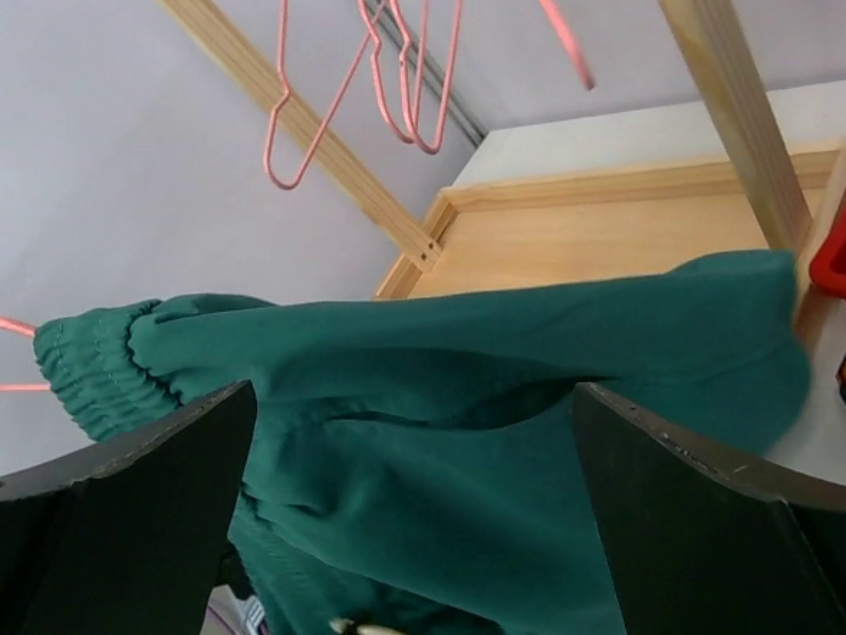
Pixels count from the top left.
State the lateral offset of the glossy red plastic bin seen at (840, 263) with respect to the gripper tips.
It comes to 31.5 cm to the right.
What's the distance to the glossy red plastic bin from the camera position?
The camera is 40.5 cm from the glossy red plastic bin.
